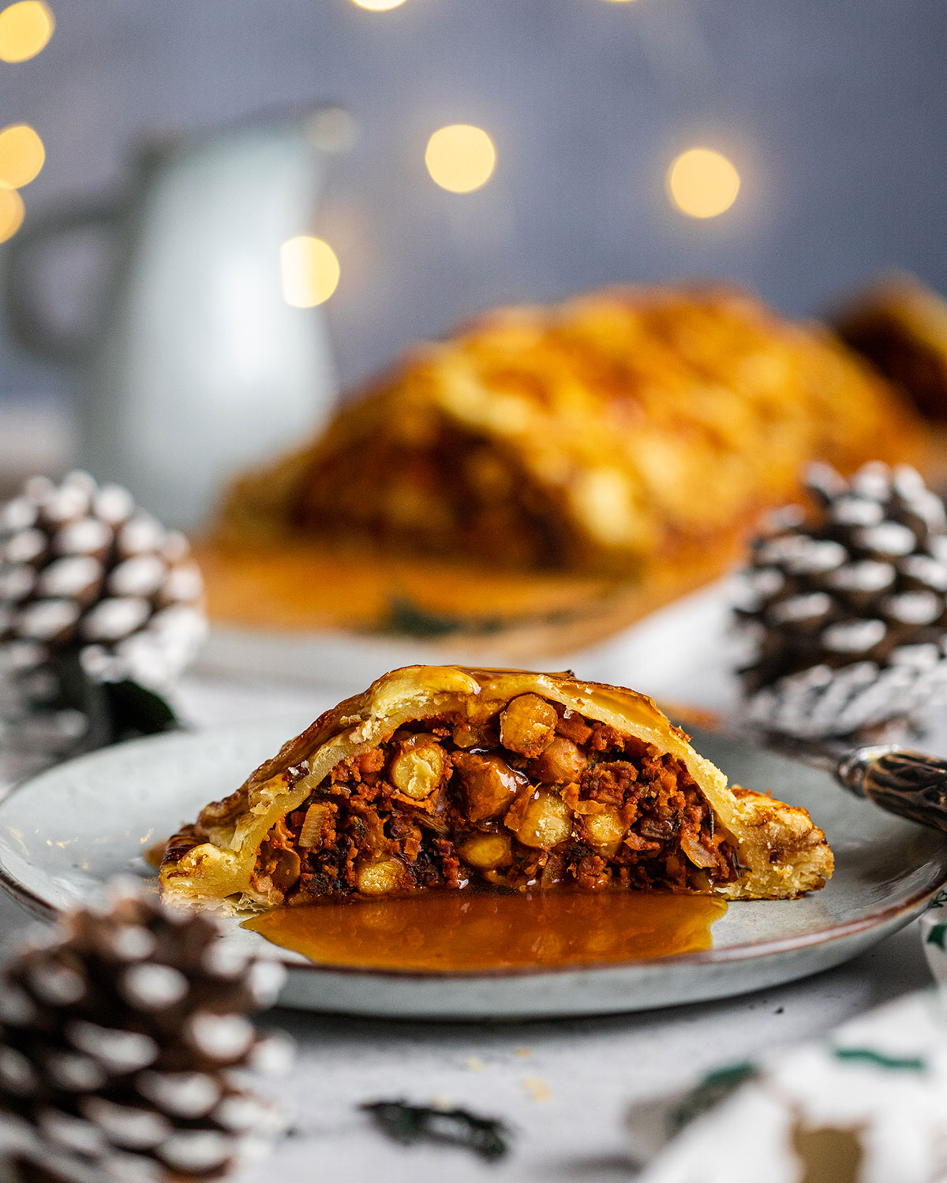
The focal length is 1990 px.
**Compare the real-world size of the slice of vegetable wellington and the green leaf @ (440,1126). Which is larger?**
The slice of vegetable wellington.

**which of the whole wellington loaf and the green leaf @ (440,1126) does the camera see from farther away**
The whole wellington loaf.

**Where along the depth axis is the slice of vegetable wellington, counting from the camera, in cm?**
38.9cm.

